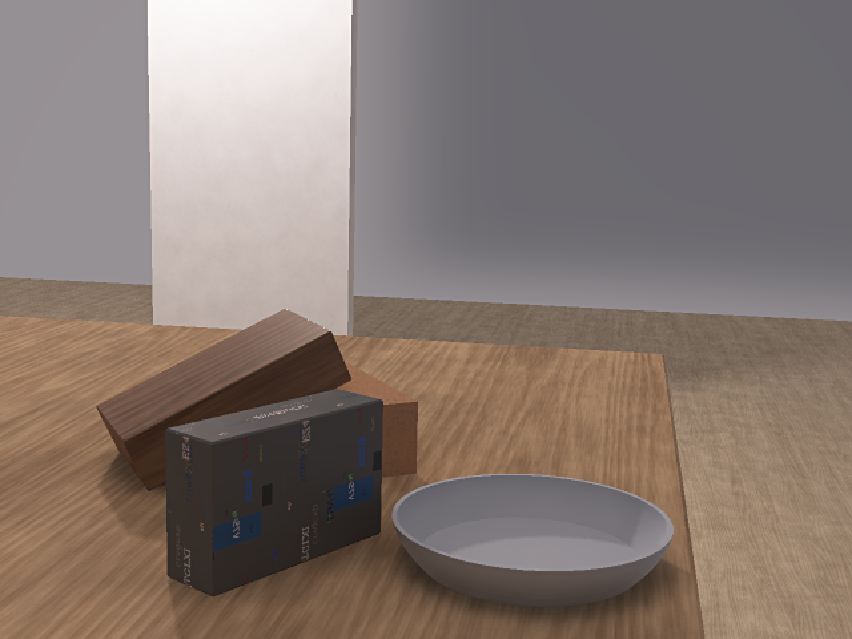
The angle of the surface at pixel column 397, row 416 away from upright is 0 deg.
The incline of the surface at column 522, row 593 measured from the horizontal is 54 deg.
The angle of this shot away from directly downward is 80 deg.
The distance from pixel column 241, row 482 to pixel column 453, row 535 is 0.099 m.
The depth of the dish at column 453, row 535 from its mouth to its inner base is 0.016 m.
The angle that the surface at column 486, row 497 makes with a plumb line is 32 deg.
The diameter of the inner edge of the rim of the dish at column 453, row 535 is 0.103 m.
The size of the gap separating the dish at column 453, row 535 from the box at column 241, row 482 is 0.010 m.
